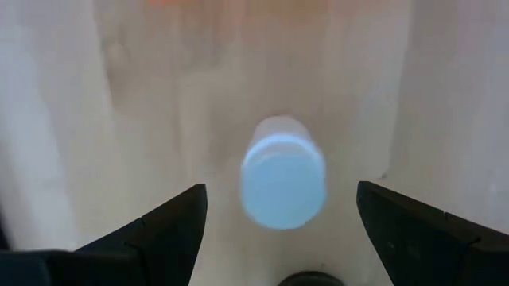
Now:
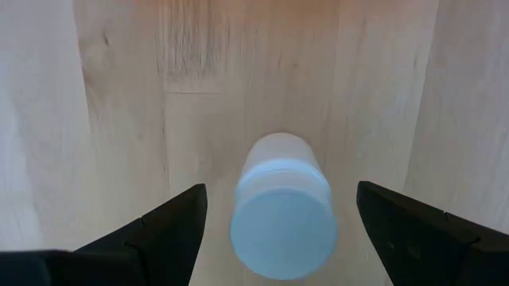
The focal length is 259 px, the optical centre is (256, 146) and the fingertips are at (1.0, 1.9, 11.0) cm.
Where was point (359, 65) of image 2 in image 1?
[345, 57]
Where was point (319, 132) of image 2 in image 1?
[314, 117]
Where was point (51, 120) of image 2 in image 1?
[76, 115]
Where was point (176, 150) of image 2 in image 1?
[188, 139]
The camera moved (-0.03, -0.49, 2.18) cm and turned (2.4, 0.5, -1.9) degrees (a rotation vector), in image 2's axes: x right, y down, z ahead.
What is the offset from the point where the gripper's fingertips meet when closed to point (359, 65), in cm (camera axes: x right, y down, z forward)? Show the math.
In image 1: (345, 57)
Lens distortion: small
With the camera's turn undone = (345, 57) rotated by (-2.4, -0.5, 1.9) degrees = (344, 72)
Disparity in x = 344 - 359 = -15 px
Pixels from centre = 344 - 256 = 88 px
Depth = (focal length · move right - pixels from centre · move ahead) / disparity = (259 · (-0.03) - 88 · 2.18) / (-15) = (-7.77 - 191.84) / (-15) = -199.61 / (-15) = 13.3 cm
Right of the camera = (x - centre x) · depth / focal length = (359 - 256) · 13.3 / 259 = 5.3 cm
Down from the camera = (y - centre y) · depth / focal length = (65 - 146) · 13.3 / 259 = -4.2 cm
From the fingertips = (right, down, depth) - fingertips = (5.3, -4.2, 13.3) - (1.0, 1.9, 11.0) = (4.3, -6.1, 2.3) cm
Between the fingers? no
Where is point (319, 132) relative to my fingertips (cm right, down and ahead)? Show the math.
In image 1: (314, 117)
Lens distortion: small
With the camera's turn undone = (314, 117) rotated by (-2.4, -0.5, 1.9) degrees = (312, 130)
Disparity in x = 312 - 319 = -7 px, too small to triangulate
Depth ≈ 13.4 cm
Right of the camera = (x - centre x) · depth / focal length = (319 - 256) · 13.4 / 259 = 3.3 cm
Down from the camera = (y - centre y) · depth / focal length = (132 - 146) · 13.4 / 259 = -0.7 cm
From the fingertips = (right, down, depth) - fingertips = (3.3, -0.7, 13.4) - (1.0, 1.9, 11.0) = (2.3, -2.6, 2.4) cm
Between the fingers? no
